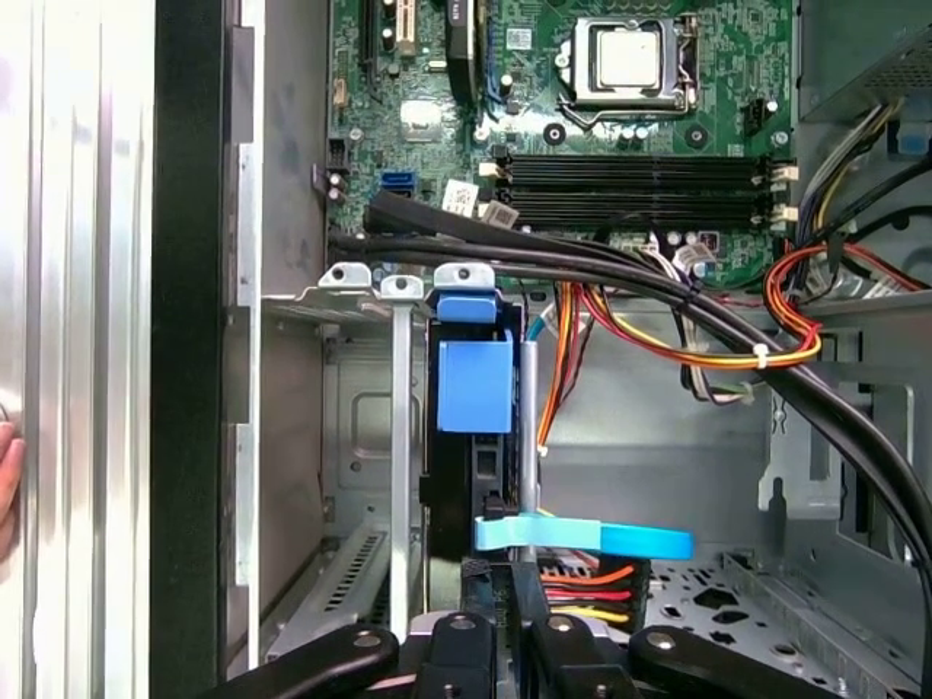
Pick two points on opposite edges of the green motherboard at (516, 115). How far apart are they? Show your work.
Physical size ≈ 24.8 cm
Opposite edges: (329, 115), (791, 115)
Size in pixels = 791 - 329 = 462 px
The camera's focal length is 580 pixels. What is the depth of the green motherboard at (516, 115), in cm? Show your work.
Distance from the camera = focal length × physical size / size in pixels = 580 × 24.8 / 462 = 31.1 cm
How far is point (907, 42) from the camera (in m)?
0.24
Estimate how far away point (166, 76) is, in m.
0.15
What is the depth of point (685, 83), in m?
0.30
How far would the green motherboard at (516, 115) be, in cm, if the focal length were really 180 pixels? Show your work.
Distance from the camera = focal length × physical size / size in pixels = 180 × 24.8 / 462 = 9.7 cm
